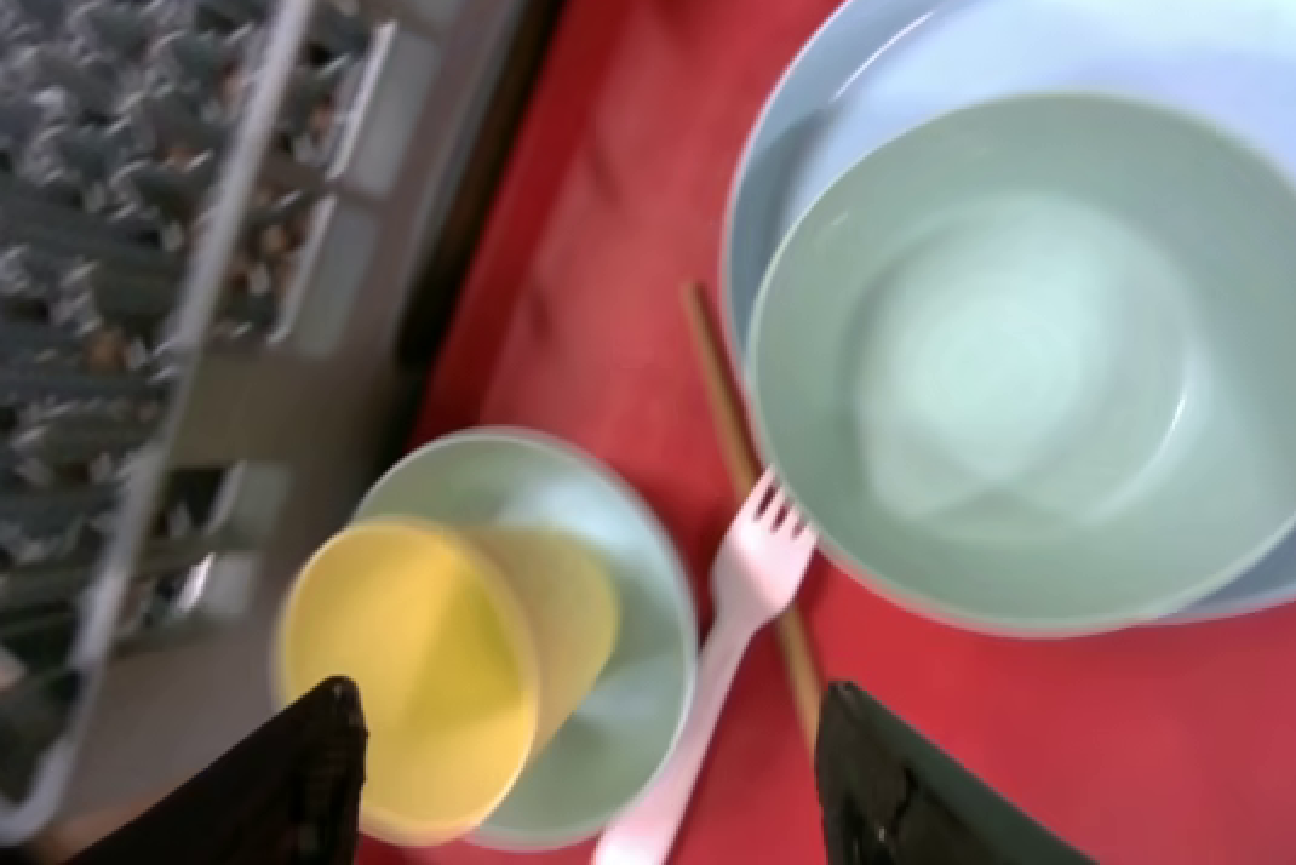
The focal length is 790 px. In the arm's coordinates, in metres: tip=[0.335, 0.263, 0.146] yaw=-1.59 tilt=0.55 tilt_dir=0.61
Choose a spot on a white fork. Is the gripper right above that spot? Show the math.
White fork: at (771, 541)
Spot straight below the gripper: (760, 551)
Error right in the image ~ 0.003 m
Error up in the image ~ 0.003 m
Image right, in the arm's axes = (cos(yaw), sin(yaw)) = (cos(-1.59), sin(-1.59)) = (-0.019, -1.000)
Image up, in the arm's axes = (-sin(yaw), cos(yaw)) = (1.000, -0.019)
Move = error right * image right + error up * image up = 0.003 * (-0.019, -1.000) + 0.003 * (1.000, -0.019) = (0.003, -0.003) m
Target = tip + move = (0.335, 0.263) + (0.003, -0.003) = (0.338, 0.260) m
Length of the move = sqrt(0.003**2 + (-0.003)**2) = 0.004 m
Lined up (within 0.02 m)? 0.004 < 0.02, so yes
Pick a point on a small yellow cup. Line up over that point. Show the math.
Small yellow cup: at (398, 609)
Spot straight below the gripper: (760, 551)
Error right in the image ~ -0.082 m
Error up in the image ~ -0.011 m
Image right, in the arm's axes = (cos(yaw), sin(yaw)) = (cos(-1.59), sin(-1.59)) = (-0.019, -1.000)
Image up, in the arm's axes = (-sin(yaw), cos(yaw)) = (1.000, -0.019)
Move = error right * image right + error up * image up = -0.082 * (-0.019, -1.000) + (-0.011) * (1.000, -0.019) = (-0.009, 0.082) m
Target = tip + move = (0.335, 0.263) + (-0.009, 0.082) = (0.326, 0.345) m
Length of the move = sqrt((-0.009)**2 + 0.082**2) = 0.082 m
Lined up to begin with (within 0.02 m)? 0.082 >= 0.02, so no
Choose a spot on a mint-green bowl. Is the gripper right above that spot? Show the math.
Mint-green bowl: at (1057, 347)
Spot straight below the gripper: (760, 551)
Error right in the image ~ 0.078 m
Error up in the image ~ 0.059 m
Image right, in the arm's axes = (cos(yaw), sin(yaw)) = (cos(-1.59), sin(-1.59)) = (-0.019, -1.000)
Image up, in the arm's axes = (-sin(yaw), cos(yaw)) = (1.000, -0.019)
Move = error right * image right + error up * image up = 0.078 * (-0.019, -1.000) + 0.059 * (1.000, -0.019) = (0.058, -0.079) m
Target = tip + move = (0.335, 0.263) + (0.058, -0.079) = (0.393, 0.184) m
Length of the move = sqrt(0.058**2 + (-0.079)**2) = 0.098 m
Lined up (within 0.02 m)? 0.098 >= 0.02, so no
